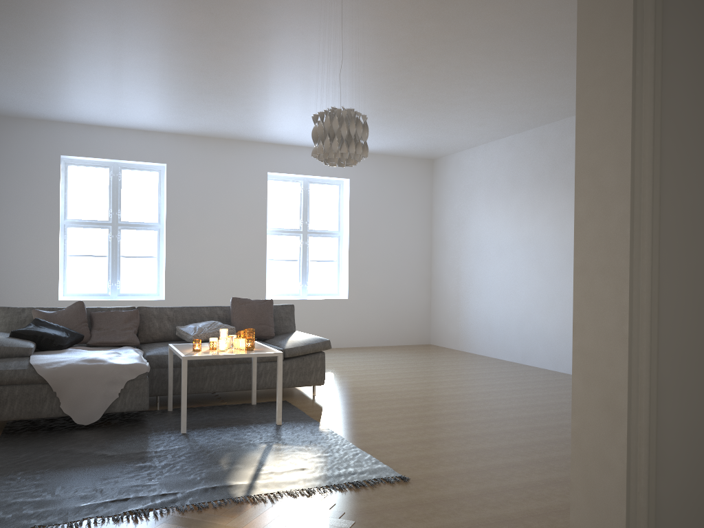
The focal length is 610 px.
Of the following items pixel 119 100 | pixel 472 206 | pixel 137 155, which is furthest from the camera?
pixel 472 206

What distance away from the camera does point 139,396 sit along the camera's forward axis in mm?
4170

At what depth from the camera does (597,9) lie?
123 centimetres

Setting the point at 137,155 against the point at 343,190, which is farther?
the point at 343,190

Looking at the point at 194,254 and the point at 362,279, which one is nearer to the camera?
the point at 194,254

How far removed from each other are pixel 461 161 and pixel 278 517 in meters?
6.72

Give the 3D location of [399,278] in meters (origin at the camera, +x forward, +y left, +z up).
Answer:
(9.01, -0.71, -0.07)

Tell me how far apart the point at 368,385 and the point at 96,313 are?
8.21 feet

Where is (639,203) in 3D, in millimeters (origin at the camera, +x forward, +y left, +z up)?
(1156, -546, 132)

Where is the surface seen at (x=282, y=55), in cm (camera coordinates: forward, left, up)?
(486, 55, 174)

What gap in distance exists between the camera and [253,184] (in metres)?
8.11

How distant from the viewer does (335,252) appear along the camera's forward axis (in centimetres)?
887

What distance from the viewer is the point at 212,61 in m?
5.03

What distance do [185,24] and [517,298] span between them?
16.1 ft

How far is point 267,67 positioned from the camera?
16.9 feet

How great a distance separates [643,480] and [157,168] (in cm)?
754

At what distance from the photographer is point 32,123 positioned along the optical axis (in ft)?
23.2

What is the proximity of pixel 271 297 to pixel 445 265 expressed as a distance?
2.55m

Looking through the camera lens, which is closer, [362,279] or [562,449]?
[562,449]

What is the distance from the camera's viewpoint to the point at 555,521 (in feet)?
8.62

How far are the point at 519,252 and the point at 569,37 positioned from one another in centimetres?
332

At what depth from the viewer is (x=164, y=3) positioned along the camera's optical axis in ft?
12.9

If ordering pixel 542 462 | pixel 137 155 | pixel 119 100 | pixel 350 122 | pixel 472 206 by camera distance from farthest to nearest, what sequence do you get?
pixel 472 206
pixel 137 155
pixel 119 100
pixel 350 122
pixel 542 462
